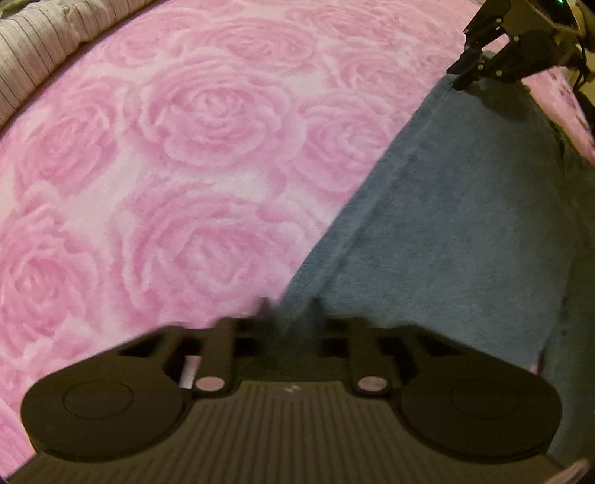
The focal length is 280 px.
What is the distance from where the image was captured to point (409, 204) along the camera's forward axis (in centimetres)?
19.6

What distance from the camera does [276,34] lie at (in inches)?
10.03

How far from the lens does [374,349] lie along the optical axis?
78mm

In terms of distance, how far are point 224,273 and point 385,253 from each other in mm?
105

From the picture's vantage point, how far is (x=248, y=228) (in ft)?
0.593

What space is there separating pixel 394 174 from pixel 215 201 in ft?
0.440

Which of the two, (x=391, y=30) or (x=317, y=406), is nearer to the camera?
(x=317, y=406)

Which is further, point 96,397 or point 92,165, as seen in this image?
point 92,165

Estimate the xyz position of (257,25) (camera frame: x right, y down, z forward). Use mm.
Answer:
(-42, -248, 257)

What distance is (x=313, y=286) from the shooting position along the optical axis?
0.171 m

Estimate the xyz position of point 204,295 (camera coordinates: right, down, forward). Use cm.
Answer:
(-5.4, 3.4, 16.3)

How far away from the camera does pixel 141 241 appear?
0.167 m

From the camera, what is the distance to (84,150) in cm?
18.0

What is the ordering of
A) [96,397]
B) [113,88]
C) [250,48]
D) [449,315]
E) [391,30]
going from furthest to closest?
[391,30]
[250,48]
[113,88]
[449,315]
[96,397]

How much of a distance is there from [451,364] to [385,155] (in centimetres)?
18.2

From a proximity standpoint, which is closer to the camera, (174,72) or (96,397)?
(96,397)

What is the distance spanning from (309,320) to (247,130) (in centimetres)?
14.7

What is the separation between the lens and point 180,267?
0.166 m

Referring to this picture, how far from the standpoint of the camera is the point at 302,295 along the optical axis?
0.168 meters

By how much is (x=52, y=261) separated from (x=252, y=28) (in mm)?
306

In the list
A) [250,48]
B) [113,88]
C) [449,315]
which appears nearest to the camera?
[449,315]

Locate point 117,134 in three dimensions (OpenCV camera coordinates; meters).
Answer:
(-0.146, -0.087, 0.189)

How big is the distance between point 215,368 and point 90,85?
302 millimetres
